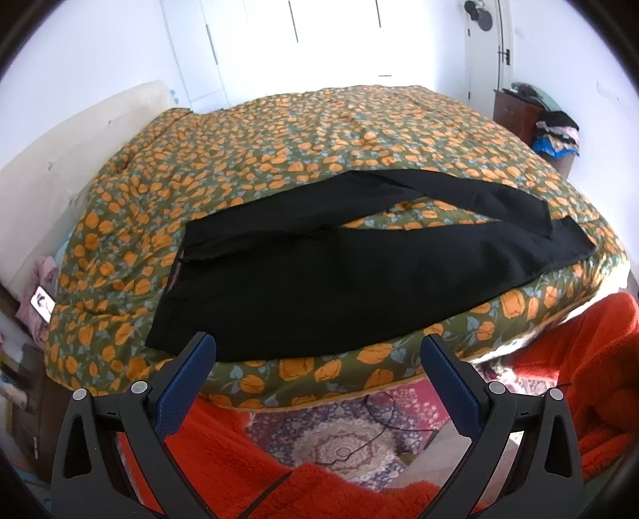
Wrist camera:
**Question:** From where the camera is, is the spot at pixel (352, 376) the more distant one compared to the spot at pixel (376, 417)?
**Answer:** no

**Question:** What's the range from the camera to the patterned rug at (339, 439)?
**Answer:** 67.0 cm

**Question:** Between the spot at pixel (361, 71) and the spot at pixel (169, 176), which is at greater depth?
**Answer:** the spot at pixel (361, 71)

**Question:** How long would a straight line from the patterned rug at (339, 439) to the spot at pixel (169, 176) be?
**Answer:** 116.8 cm

**Question:** Could you work out the distance between the spot at pixel (310, 363) and the spot at pixel (220, 344)?
**Answer:** 13.6 cm

**Question:** depth from camera for the spot at pixel (403, 288)
**Answer:** 35.2 cm

**Question:** Tell me the distance from the camera to the spot at pixel (310, 363).
**Answer:** 31.3 cm

**Question:** The spot at pixel (220, 344) is less than 50 cm from camera, true?
**Answer:** yes

